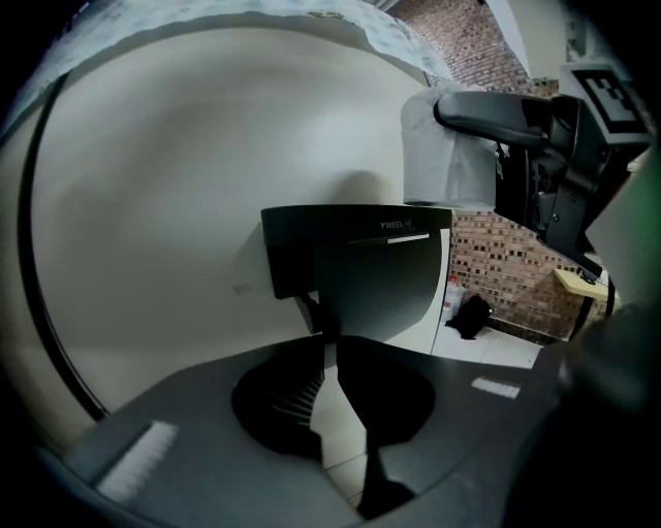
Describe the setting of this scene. It is an indoor space with a plain pale surface, a brick-patterned wall and a light tiled floor.
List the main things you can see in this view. A white paper roll, a black box-like holder, dark gripper jaws, another robot gripper with a square marker, and a brick-patterned wall are in view.
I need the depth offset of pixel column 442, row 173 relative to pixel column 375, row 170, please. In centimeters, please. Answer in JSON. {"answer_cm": -10.7}
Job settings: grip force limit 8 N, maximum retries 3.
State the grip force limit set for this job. 8 N
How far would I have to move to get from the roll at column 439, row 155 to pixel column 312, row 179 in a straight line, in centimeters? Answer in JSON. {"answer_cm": 13.3}
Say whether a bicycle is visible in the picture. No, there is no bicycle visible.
